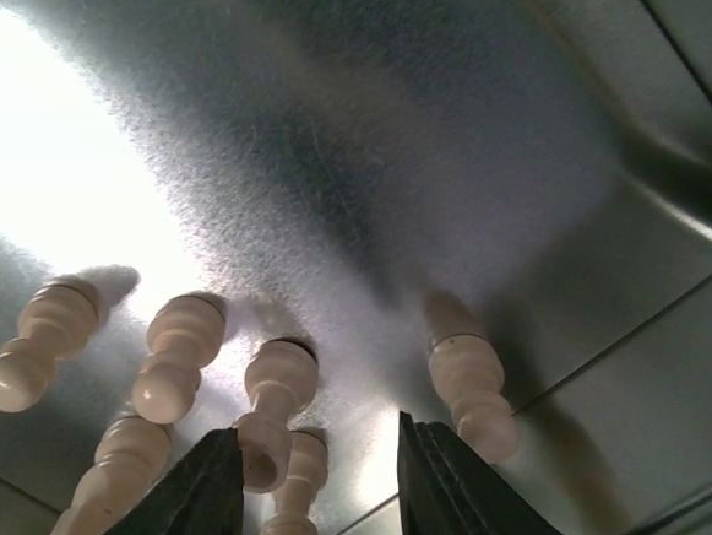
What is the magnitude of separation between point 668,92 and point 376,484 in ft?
0.366

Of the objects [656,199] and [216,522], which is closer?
[216,522]

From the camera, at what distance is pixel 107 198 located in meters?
0.103

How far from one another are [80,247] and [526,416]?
0.360 feet

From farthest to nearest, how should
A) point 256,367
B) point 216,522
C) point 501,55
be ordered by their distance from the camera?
point 256,367 → point 501,55 → point 216,522

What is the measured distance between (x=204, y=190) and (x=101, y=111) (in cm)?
2.4

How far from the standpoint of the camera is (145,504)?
0.063 meters

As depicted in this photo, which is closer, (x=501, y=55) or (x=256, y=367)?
(x=501, y=55)

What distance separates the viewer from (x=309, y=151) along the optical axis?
102mm

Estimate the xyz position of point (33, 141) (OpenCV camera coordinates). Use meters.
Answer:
(-0.063, -0.024, 0.098)

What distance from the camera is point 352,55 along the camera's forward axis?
0.312 ft

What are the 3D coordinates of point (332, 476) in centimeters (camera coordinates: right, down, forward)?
(-0.6, 5.5, 13.9)

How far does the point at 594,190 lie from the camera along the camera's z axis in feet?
0.356

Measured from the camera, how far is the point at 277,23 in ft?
0.303

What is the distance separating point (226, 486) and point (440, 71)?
8.0 cm

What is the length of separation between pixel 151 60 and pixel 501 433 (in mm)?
94

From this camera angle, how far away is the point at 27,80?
0.305ft

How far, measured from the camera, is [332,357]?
12.3 centimetres

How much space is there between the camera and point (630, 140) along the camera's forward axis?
10.5 cm

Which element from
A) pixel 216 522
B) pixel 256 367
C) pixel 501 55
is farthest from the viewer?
pixel 256 367

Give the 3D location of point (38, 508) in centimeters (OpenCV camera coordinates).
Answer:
(-8.8, 6.6, 13.8)
